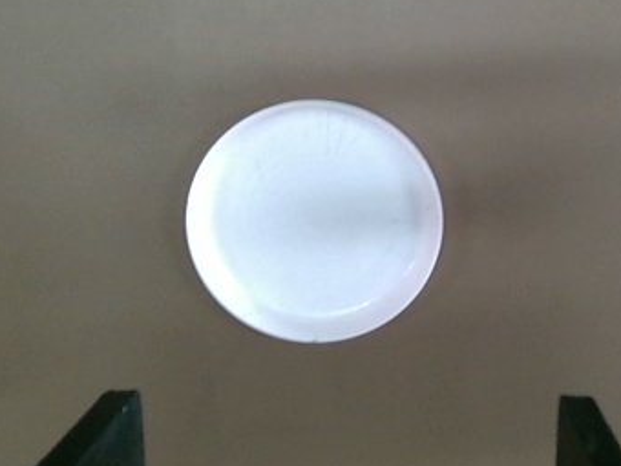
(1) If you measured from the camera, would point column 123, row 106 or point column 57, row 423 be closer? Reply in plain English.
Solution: Looking at point column 123, row 106 and point column 57, row 423, what sits nearer the lens is point column 123, row 106.
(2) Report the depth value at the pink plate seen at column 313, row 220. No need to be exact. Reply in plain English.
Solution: Looking through the camera, the pink plate seen at column 313, row 220 is about 533 millimeters away.
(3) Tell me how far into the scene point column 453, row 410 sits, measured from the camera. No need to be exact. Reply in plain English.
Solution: The z-distance from the camera to point column 453, row 410 is 583 millimeters.
